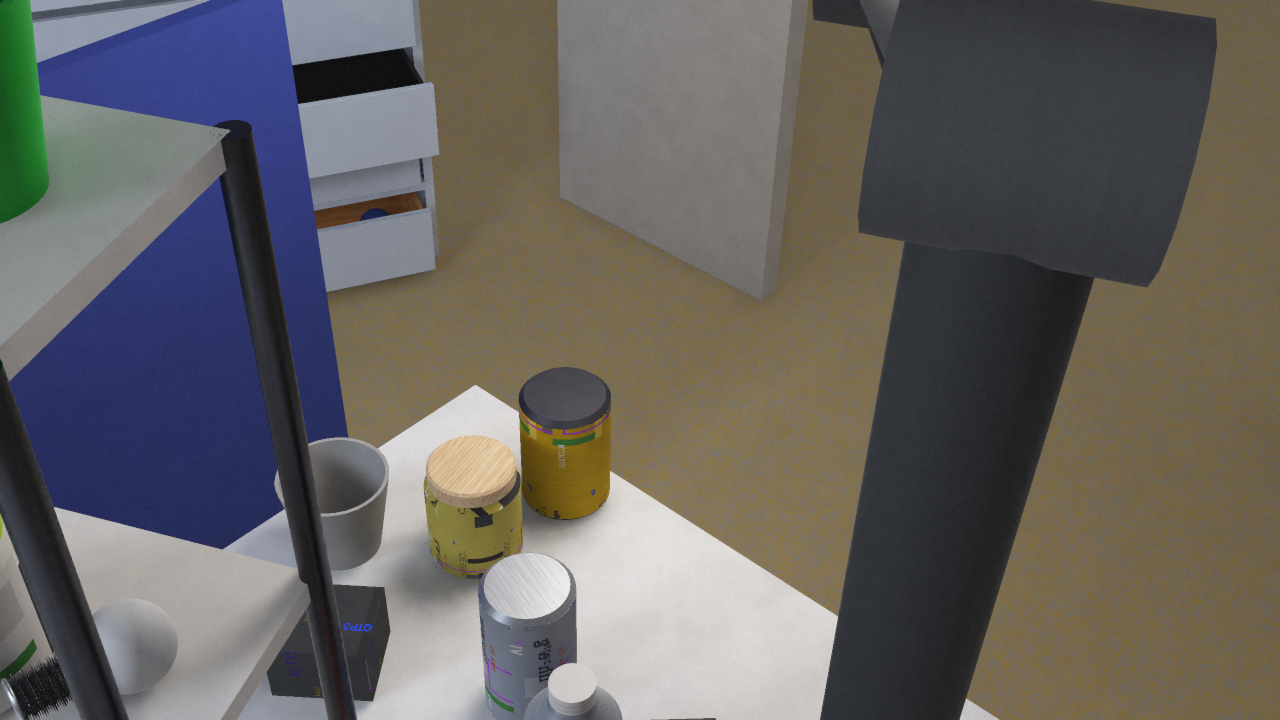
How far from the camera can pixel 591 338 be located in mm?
2466

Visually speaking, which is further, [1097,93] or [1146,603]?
[1146,603]

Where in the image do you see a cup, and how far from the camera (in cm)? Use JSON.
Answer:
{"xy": [344, 489], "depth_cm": 110.1}

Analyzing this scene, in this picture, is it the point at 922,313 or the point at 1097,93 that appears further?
the point at 922,313

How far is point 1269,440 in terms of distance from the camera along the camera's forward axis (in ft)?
7.542

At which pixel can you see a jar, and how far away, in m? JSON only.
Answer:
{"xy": [472, 505], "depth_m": 1.013}

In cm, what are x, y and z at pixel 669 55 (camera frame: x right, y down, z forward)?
(5.3, -54.6, 241.9)

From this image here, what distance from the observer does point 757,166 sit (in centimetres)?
240.3

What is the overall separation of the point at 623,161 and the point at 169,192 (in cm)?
216.1

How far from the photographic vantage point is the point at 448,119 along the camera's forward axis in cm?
307.0

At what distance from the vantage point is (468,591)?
1058mm

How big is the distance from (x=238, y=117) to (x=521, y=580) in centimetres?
54.5

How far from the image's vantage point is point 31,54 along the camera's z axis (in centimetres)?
46.7

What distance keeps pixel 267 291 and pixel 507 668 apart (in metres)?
0.415

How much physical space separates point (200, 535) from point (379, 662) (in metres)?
0.491

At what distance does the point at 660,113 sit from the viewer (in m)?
2.504

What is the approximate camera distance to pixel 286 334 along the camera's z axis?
60.3cm

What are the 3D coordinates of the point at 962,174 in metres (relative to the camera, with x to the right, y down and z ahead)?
(0.091, -0.052, 0.382)

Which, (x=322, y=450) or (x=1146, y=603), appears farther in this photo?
(x=1146, y=603)
